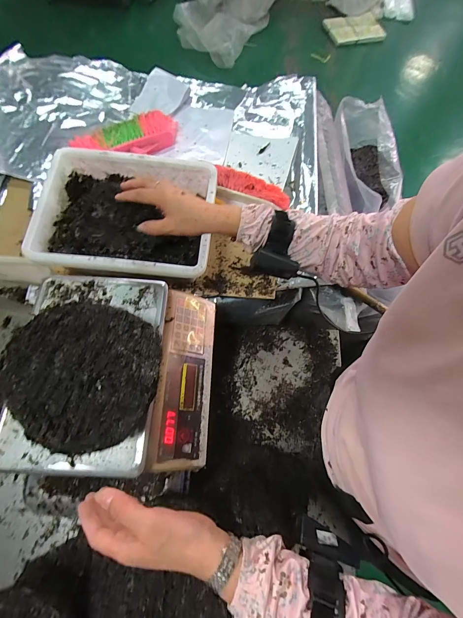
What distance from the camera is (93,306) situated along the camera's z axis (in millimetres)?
425

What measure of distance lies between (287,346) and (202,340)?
314mm

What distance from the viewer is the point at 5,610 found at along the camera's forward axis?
388mm

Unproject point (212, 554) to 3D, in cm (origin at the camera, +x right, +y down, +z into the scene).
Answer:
(-1.9, 24.4, 27.6)

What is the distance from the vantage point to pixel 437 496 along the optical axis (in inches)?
8.05

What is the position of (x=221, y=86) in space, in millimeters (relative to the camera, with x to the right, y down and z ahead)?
(-32, -694, 866)

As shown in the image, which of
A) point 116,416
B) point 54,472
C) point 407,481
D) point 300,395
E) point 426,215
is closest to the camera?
point 407,481

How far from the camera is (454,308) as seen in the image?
218 millimetres

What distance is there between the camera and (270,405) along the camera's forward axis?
0.722 metres

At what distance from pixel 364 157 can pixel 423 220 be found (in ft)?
2.866

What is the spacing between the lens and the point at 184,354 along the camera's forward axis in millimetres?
534

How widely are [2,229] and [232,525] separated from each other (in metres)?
0.840

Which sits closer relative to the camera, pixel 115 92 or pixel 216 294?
pixel 216 294

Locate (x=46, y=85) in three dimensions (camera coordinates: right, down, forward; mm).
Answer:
(-555, -669, 831)

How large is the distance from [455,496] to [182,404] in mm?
402

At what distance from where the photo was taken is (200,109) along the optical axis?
0.881 m

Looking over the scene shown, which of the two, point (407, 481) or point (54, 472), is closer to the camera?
point (407, 481)

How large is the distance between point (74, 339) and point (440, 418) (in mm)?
428

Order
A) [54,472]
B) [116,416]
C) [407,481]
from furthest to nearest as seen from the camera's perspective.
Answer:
[54,472] > [116,416] > [407,481]

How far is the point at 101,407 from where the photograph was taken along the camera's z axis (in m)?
0.371

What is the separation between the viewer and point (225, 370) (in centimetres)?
74.4

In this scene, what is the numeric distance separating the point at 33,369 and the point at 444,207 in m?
0.505

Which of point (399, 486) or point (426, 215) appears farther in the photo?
point (426, 215)
